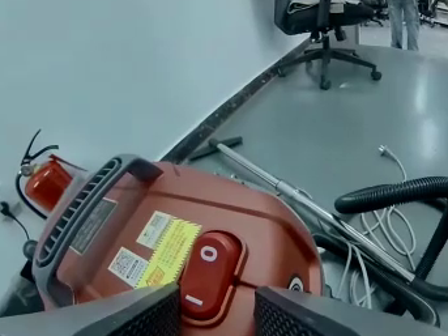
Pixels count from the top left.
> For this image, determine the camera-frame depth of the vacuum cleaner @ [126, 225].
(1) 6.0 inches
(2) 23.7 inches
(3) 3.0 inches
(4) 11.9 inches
(1) 6.0 inches
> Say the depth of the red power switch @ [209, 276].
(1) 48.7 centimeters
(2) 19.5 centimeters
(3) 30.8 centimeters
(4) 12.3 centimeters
(4) 12.3 centimeters
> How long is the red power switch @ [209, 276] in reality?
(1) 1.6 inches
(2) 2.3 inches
(2) 2.3 inches
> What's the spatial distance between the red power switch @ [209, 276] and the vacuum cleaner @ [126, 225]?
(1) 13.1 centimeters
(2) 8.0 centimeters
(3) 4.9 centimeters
(2) 8.0 centimeters
